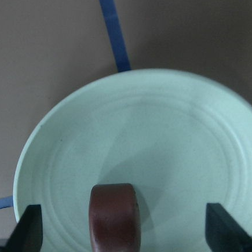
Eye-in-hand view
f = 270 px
distance from fingertips to the bun seen at 113,217: 3.3 cm
